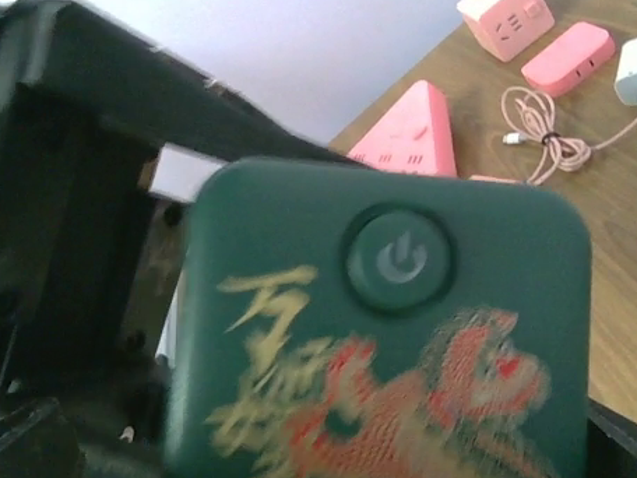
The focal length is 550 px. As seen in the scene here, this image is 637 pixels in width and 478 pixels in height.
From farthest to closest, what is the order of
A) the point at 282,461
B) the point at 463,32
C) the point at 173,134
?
the point at 463,32
the point at 173,134
the point at 282,461

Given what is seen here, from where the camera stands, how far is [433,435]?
0.074 m

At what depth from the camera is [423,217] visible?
0.076 meters

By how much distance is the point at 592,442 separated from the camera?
3.15 inches

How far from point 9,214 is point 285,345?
0.250 feet

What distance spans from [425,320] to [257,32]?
66.0cm

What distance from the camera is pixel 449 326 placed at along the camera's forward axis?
0.248 feet

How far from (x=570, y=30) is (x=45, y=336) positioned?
0.496 m

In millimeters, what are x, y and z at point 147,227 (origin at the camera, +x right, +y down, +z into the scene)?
(-46, -3, 146)

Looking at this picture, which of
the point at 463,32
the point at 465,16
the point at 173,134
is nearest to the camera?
the point at 173,134

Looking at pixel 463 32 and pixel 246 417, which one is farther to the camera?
pixel 463 32

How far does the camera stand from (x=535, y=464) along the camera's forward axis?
7.5cm

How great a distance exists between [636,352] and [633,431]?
25.5cm

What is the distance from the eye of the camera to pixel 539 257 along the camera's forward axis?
0.077m

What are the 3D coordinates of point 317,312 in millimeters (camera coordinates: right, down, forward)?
(0, 10, 75)

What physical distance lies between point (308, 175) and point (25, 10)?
76mm

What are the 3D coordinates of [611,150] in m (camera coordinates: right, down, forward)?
(0.209, -0.063, 0.391)

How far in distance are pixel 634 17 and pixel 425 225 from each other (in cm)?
49.7

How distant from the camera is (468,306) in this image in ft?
0.249

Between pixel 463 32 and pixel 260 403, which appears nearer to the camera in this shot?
pixel 260 403

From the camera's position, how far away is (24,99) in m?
0.110

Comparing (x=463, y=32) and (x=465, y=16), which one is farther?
(x=463, y=32)

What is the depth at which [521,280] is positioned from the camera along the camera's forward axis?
0.076m
